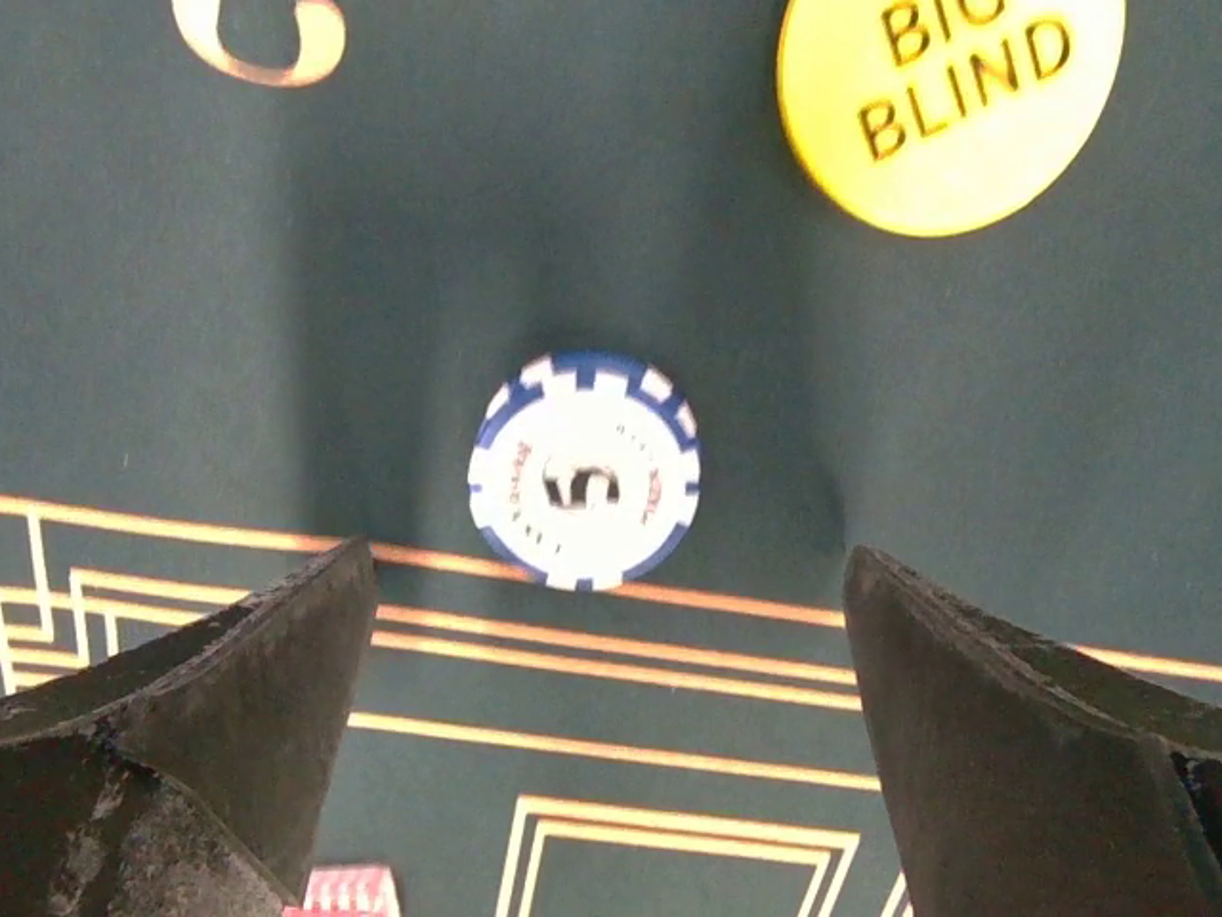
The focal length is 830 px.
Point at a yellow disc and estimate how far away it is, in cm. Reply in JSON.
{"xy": [942, 94], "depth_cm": 12.1}
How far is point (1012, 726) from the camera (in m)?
0.090
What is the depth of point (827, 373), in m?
0.143
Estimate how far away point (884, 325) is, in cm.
14.0
